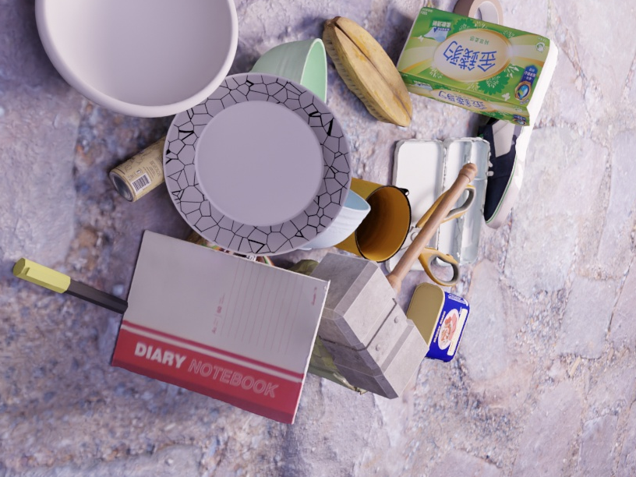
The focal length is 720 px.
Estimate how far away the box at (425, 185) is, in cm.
109.3
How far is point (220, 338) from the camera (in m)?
0.735
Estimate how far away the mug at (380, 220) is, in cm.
93.7
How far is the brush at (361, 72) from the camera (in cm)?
93.1
